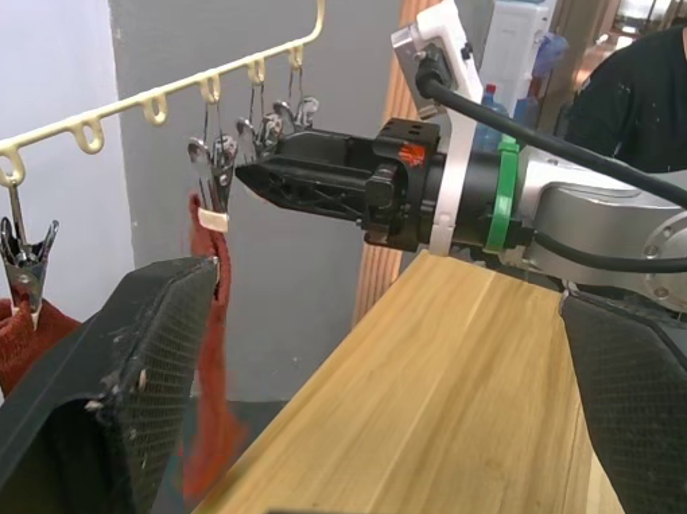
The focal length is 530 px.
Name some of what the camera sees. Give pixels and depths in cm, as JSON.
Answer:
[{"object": "black shirt", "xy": [663, 104], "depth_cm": 91.9}]

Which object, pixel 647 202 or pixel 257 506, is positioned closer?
pixel 647 202

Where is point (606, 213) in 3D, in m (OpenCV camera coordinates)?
(0.111, -0.018, 0.222)

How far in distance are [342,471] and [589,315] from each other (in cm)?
31.1

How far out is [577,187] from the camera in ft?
0.762

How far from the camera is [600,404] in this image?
90 mm

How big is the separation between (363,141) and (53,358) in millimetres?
215

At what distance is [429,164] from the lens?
24.8 centimetres

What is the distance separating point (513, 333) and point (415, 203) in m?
0.326

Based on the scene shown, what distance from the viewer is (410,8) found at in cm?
50.2

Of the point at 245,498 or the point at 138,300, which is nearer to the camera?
the point at 138,300

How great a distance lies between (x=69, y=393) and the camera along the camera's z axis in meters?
0.061

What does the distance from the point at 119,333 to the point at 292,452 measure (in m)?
0.339

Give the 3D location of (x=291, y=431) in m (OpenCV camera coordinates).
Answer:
(-0.039, 0.131, 0.399)

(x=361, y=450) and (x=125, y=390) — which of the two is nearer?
(x=125, y=390)

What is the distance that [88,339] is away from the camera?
0.069 metres

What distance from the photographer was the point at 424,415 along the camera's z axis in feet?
1.381

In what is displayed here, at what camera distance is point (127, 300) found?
76mm
